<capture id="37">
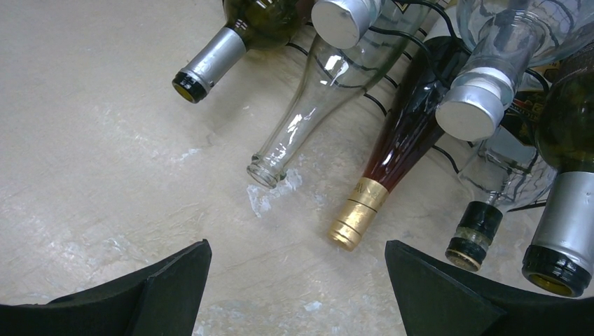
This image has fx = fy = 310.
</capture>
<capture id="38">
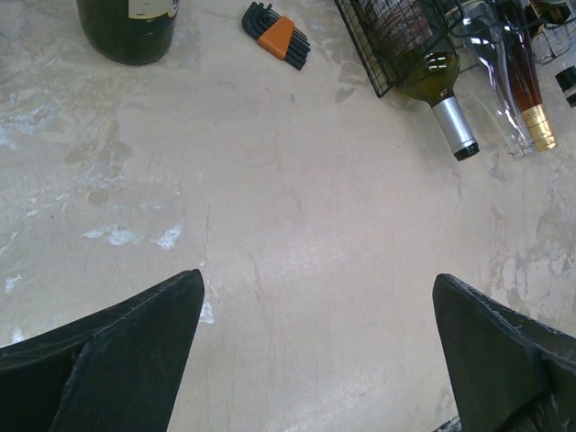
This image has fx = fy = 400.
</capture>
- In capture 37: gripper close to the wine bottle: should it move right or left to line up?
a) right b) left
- a)
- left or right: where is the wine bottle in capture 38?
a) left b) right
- b)
